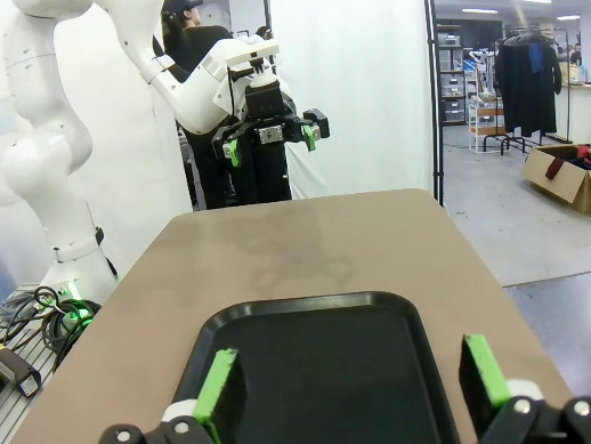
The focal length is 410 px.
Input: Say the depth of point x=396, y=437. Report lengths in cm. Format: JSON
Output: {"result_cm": 31.8}
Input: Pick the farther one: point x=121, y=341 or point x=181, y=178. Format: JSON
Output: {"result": "point x=181, y=178"}
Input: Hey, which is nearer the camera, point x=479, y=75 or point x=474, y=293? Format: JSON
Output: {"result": "point x=474, y=293"}
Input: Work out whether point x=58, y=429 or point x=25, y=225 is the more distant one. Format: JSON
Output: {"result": "point x=25, y=225"}
